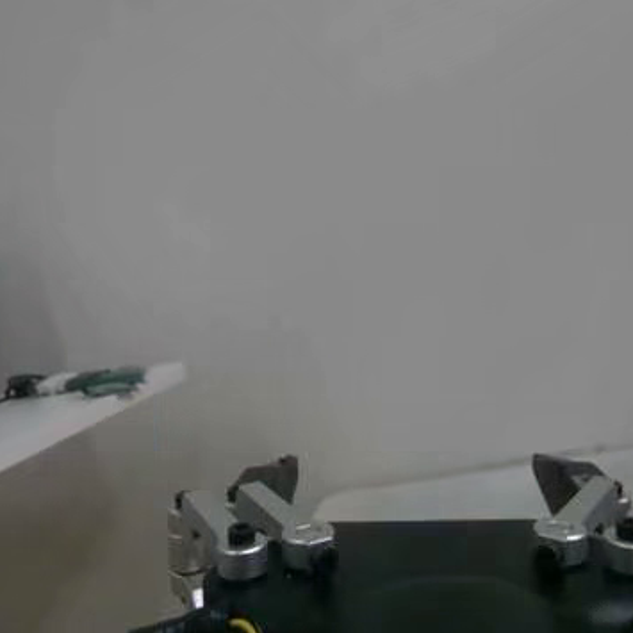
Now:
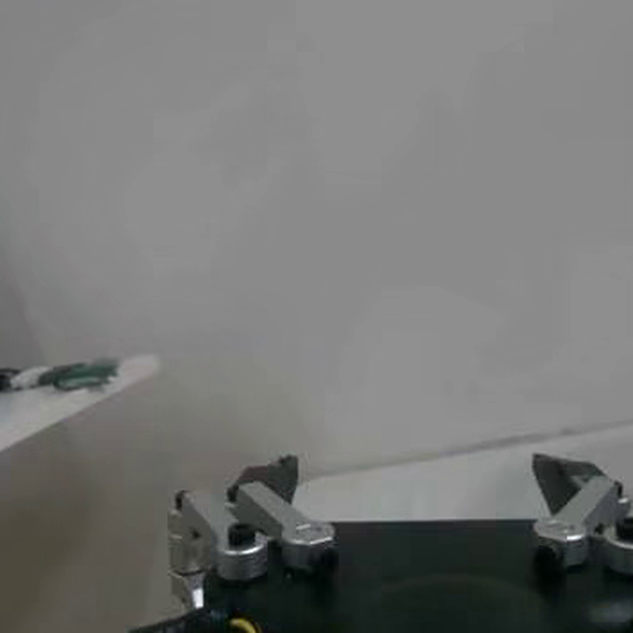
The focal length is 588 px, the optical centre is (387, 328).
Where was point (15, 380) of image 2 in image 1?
[41, 386]
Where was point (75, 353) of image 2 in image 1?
[101, 360]
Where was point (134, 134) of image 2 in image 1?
[163, 140]
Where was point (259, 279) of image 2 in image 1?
[285, 286]
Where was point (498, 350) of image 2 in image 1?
[528, 362]
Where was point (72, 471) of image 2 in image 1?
[93, 479]
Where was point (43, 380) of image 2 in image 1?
[70, 386]
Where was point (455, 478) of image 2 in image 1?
[484, 493]
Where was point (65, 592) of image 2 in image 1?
[83, 602]
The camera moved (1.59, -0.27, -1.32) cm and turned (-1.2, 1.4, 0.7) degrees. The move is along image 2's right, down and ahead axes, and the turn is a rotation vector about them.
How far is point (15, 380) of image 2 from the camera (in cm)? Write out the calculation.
Match in image 1: (41, 386)
Lens distortion: small
Without the rotation = (41, 386) rotated by (1.2, -1.4, -0.7) degrees = (23, 379)
Parallax in x = 23 − 15 = 8 px, too small to triangulate
Estimated depth ≈ 60.4 cm
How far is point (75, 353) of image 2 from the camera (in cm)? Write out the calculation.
Match in image 1: (101, 360)
Lens distortion: small
Without the rotation = (101, 360) rotated by (1.2, -1.4, -0.7) degrees = (84, 352)
Parallax in x = 84 − 75 = 9 px, too small to triangulate
Estimated depth ≈ 77.5 cm
